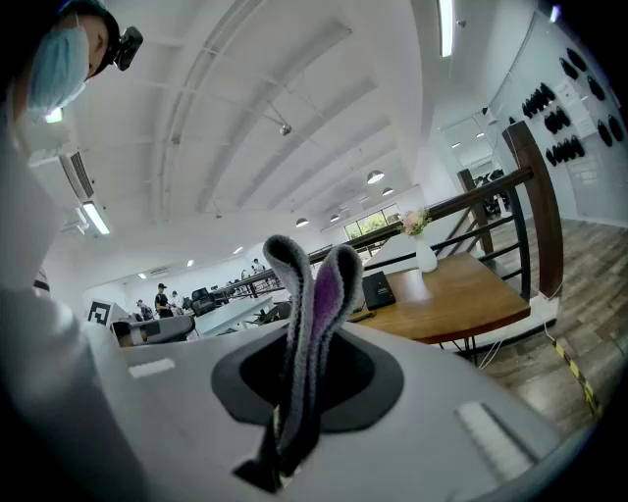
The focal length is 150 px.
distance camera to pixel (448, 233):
203.4 cm
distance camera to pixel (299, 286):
8.8 cm
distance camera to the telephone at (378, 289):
78.3 cm
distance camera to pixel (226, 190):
459.0 cm
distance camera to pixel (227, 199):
506.5 cm
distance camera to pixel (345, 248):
9.3 cm
